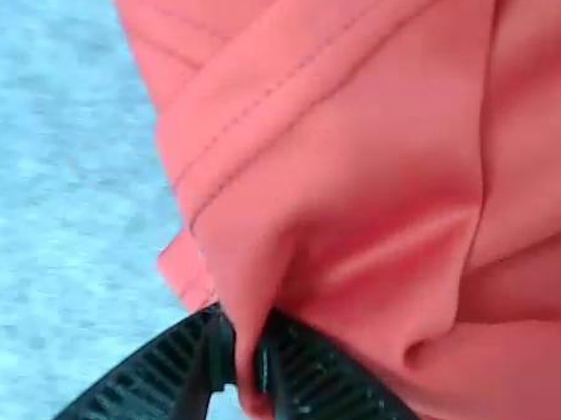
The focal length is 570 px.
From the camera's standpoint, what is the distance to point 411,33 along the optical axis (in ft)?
0.42

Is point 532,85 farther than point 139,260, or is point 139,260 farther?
point 139,260

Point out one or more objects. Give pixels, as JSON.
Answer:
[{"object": "red shirt", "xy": [378, 167]}]

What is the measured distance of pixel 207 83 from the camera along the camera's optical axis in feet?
0.43

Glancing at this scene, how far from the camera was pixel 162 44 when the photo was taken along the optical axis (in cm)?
13.4

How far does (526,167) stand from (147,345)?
0.10 m

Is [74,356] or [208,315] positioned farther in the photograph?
[74,356]

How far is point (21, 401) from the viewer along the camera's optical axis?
0.577 feet

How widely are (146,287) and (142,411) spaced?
76 mm

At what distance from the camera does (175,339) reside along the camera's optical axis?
113 mm

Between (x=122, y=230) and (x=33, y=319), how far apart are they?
4.0 centimetres

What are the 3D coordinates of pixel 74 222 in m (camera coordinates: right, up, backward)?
(-0.058, -0.004, -0.159)

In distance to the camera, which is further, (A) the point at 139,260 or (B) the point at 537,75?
(A) the point at 139,260

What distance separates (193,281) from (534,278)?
89 millimetres

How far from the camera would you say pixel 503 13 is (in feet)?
0.43

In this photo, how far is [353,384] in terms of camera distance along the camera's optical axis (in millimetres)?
98

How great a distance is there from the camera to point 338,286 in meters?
0.14

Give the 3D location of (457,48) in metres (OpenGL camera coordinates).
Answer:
(0.040, 0.036, -0.130)
